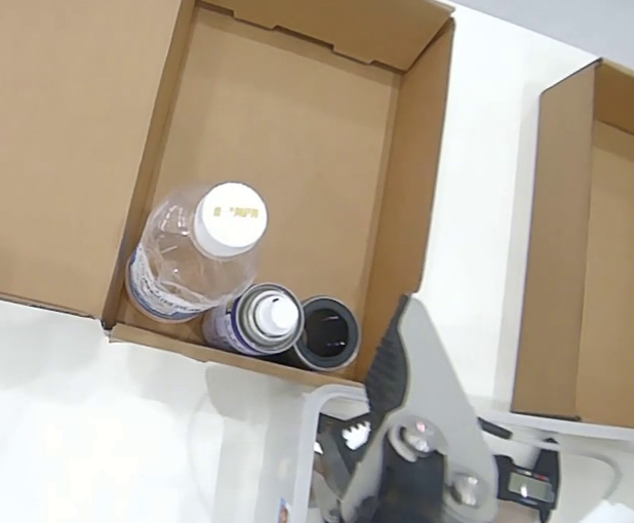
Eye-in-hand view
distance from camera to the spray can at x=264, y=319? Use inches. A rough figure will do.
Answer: 12 in.
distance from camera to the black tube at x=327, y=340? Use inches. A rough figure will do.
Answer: 14 in.
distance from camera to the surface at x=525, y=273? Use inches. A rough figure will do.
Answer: 20 in.
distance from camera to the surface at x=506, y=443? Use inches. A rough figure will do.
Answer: 19 in.
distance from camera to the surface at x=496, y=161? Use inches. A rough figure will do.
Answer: 21 in.
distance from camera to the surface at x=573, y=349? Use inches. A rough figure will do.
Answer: 17 in.
